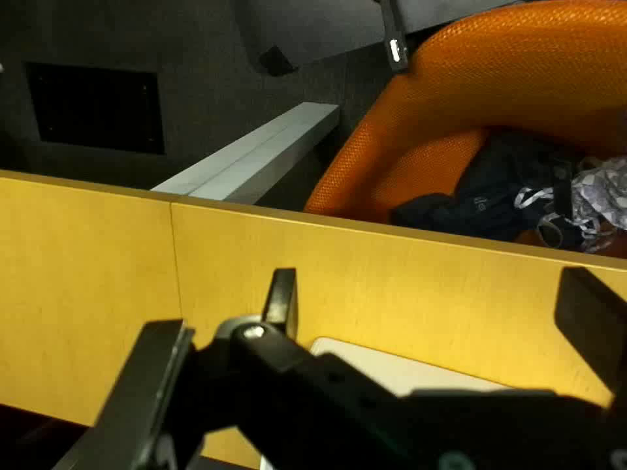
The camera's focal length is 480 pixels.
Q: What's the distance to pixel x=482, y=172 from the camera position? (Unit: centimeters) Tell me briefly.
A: The camera's distance to pixel x=482, y=172 comes out to 77.1 cm.
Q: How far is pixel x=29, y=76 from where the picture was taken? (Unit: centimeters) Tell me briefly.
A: Measured from the camera, pixel x=29, y=76 is 149.6 cm away.
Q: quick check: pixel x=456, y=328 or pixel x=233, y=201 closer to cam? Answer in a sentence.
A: From the camera's viewpoint, the closer of pixel x=456, y=328 and pixel x=233, y=201 is pixel x=456, y=328.
